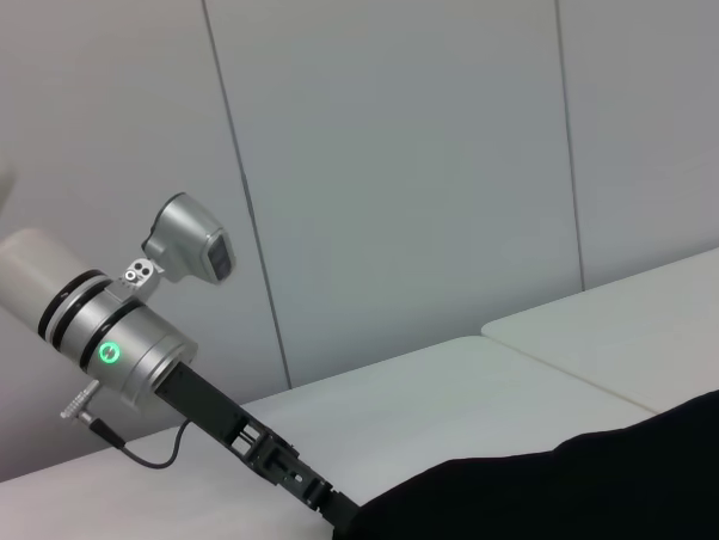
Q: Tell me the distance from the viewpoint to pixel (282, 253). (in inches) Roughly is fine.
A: ~32 in
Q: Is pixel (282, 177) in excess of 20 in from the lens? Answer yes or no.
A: yes
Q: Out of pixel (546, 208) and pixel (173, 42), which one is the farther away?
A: pixel (546, 208)
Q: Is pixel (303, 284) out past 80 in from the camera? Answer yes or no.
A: no
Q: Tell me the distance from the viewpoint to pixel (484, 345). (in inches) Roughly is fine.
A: ~31 in
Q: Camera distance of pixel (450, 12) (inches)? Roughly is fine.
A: ~32 in
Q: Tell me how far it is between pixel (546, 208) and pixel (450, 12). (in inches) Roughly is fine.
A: ~10 in
